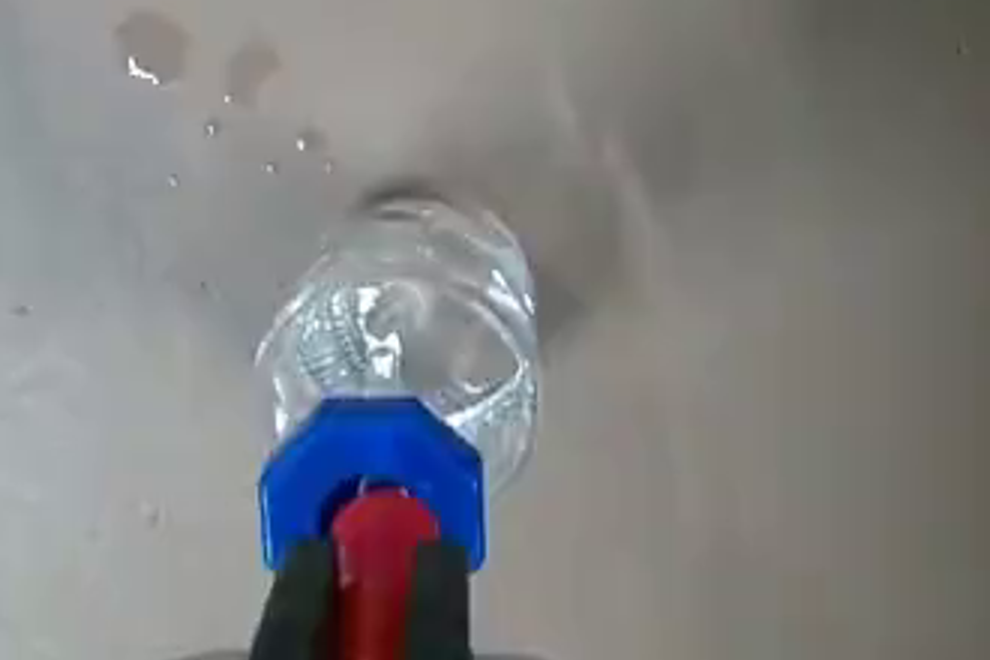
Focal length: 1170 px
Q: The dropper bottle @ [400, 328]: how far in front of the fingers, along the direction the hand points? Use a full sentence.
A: The approach-axis offset between the TCP and the dropper bottle @ [400, 328] is 2 in.
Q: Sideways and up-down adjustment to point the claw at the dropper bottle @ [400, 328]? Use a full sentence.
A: Depth aside, aligning with the dropper bottle @ [400, 328] needs a move of 0 in to the right and 1 in up.
